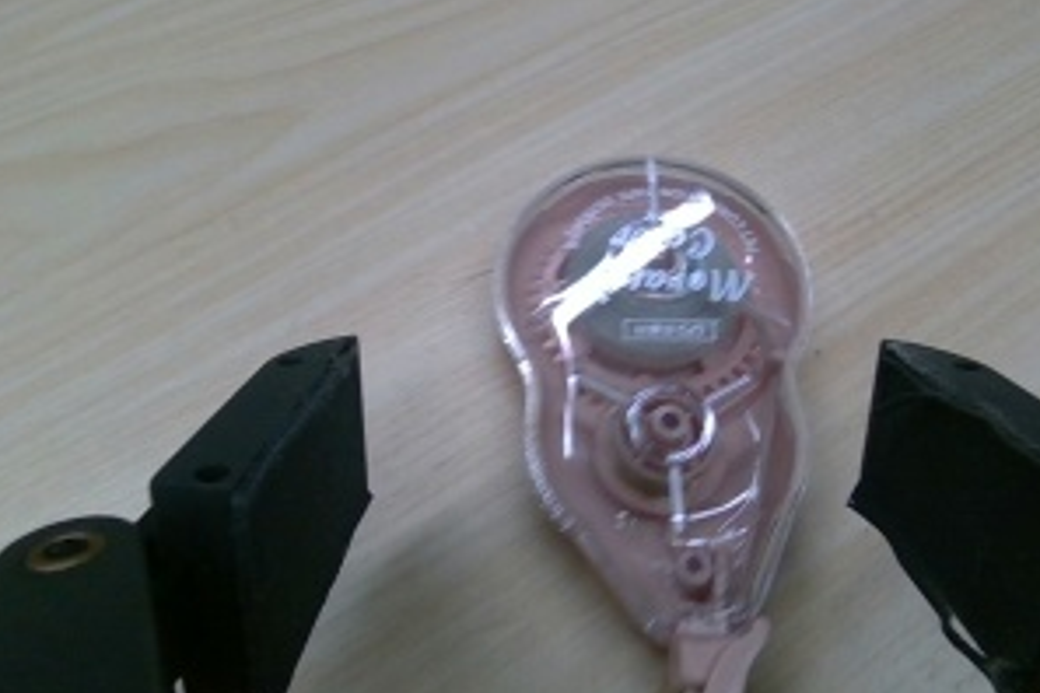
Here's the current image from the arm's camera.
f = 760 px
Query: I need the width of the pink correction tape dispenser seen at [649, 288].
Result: 0.042 m
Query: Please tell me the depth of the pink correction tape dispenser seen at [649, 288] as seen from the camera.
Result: 0.129 m
